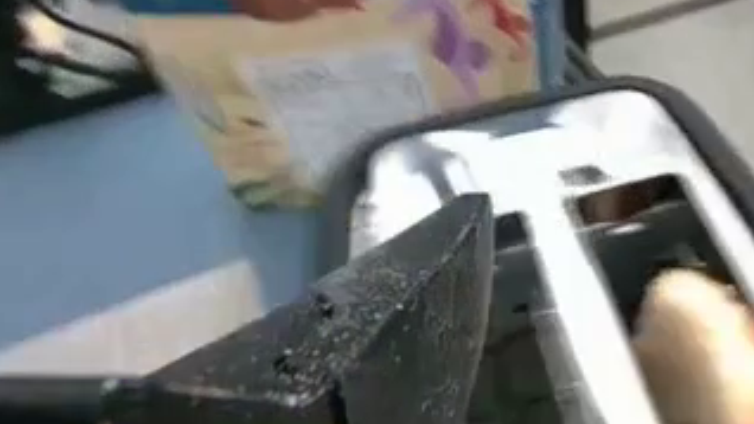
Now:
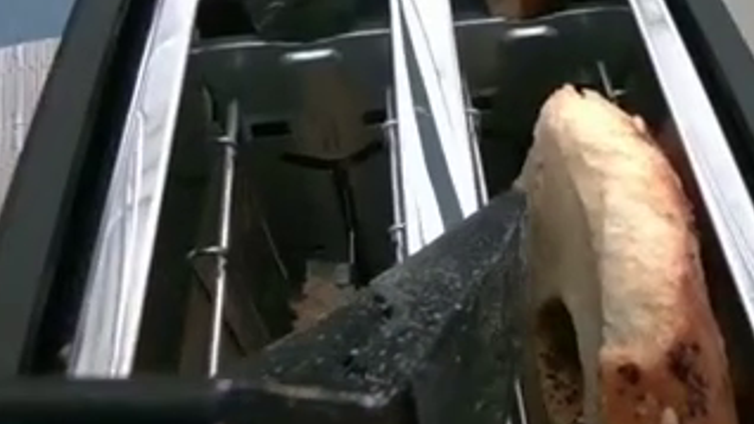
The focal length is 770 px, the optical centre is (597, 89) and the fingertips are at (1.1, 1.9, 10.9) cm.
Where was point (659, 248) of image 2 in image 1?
out of view
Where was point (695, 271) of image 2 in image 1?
out of view
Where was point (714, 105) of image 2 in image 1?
out of view
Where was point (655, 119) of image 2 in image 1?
[734, 282]
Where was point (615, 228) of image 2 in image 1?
[721, 365]
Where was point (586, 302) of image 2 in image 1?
[710, 423]
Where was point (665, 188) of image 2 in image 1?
[752, 331]
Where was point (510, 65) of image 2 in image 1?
[617, 255]
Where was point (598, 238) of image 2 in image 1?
[710, 375]
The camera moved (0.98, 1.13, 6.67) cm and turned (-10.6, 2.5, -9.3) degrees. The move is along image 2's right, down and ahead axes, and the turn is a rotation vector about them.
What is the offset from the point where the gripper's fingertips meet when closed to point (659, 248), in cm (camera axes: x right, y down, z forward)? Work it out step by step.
In image 1: out of view, so can't triangulate
Estimated depth ≈ 9.9 cm
Right of the camera = (x - centre x) · depth / focal length = (659 - 597) · 9.9 / 770 = 0.8 cm
Down from the camera = (y - centre y) · depth / focal length = (248 - 89) · 9.9 / 770 = 2.0 cm
From the fingertips = (right, down, depth) - fingertips = (0.8, 2.0, 9.9) - (1.1, 1.9, 10.9) = (-0.3, 0.1, -1.0) cm
Between the fingers? yes
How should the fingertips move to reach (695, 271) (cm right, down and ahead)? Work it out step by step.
In image 1: out of view, so can't triangulate
Estimated depth ≈ 10.1 cm
Right of the camera = (x - centre x) · depth / focal length = (695 - 597) · 10.1 / 770 = 1.3 cm
Down from the camera = (y - centre y) · depth / focal length = (271 - 89) · 10.1 / 770 = 2.4 cm
From the fingertips = (right, down, depth) - fingertips = (1.3, 2.4, 10.1) - (1.1, 1.9, 10.9) = (0.2, 0.5, -0.8) cm
Between the fingers? yes
